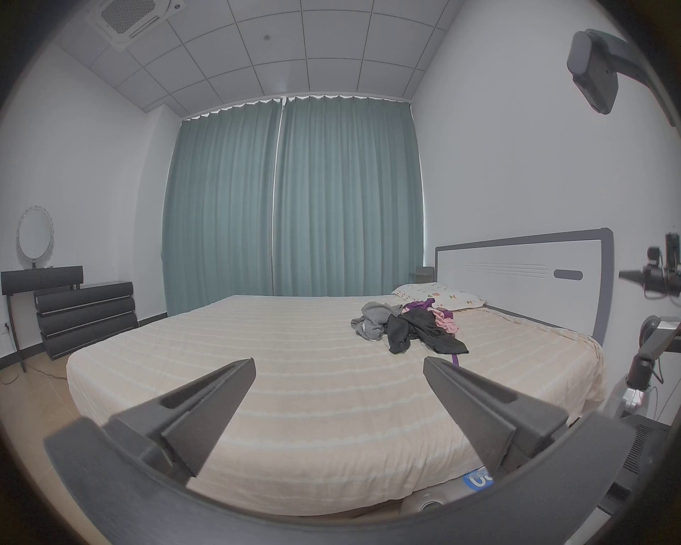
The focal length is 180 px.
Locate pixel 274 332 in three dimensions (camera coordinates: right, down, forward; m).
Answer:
(-0.287, 0.262, 0.759)

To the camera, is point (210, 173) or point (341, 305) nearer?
point (341, 305)

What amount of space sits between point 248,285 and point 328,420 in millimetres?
1949

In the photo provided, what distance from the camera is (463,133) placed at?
107.9 cm

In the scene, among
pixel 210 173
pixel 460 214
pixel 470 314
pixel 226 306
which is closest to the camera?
pixel 470 314

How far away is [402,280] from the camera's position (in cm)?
204.8

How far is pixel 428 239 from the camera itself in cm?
189.3

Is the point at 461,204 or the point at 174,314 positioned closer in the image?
the point at 461,204

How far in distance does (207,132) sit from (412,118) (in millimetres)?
2765

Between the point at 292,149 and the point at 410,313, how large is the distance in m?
2.110

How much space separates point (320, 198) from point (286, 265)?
2.693 ft

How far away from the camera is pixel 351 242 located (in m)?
1.970

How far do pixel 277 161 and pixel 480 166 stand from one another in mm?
1981

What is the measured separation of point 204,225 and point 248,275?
86.9 centimetres

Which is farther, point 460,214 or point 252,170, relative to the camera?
point 252,170

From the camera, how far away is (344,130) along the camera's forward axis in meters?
1.866

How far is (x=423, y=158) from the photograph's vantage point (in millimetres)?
1816

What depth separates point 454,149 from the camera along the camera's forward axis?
4.075 feet

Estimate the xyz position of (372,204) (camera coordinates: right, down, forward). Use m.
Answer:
(0.365, -0.750, 1.945)

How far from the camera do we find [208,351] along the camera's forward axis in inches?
20.93

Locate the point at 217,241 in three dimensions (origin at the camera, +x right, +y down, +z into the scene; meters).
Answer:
(-1.440, -0.369, 1.908)

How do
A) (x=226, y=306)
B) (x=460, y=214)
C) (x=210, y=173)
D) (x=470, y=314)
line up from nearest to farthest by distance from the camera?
1. (x=470, y=314)
2. (x=226, y=306)
3. (x=460, y=214)
4. (x=210, y=173)

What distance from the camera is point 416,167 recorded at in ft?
6.325
